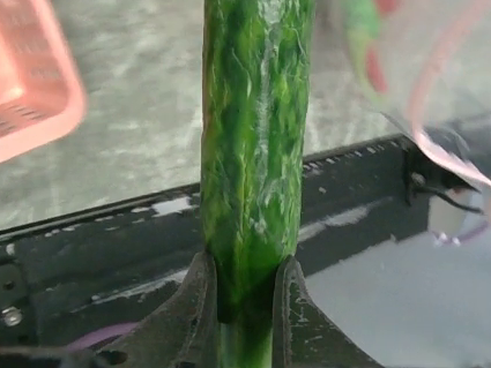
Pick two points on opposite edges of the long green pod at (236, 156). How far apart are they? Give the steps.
True size ≈ 2.6 cm
Edges: (201, 155), (302, 158)
Apparent size = sqrt((302 - 201)^2 + (158 - 155)^2) = 101 px
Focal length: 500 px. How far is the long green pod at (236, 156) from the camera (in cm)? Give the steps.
Depth = focal length * true size / apparent size = 500 * 2.6 / 101 = 12.9 cm
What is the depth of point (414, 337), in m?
0.67
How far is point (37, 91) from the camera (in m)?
0.28
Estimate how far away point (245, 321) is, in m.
0.09
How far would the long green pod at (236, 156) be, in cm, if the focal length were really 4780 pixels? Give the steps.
Depth = focal length * true size / apparent size = 4780 * 2.6 / 101 = 123.0 cm
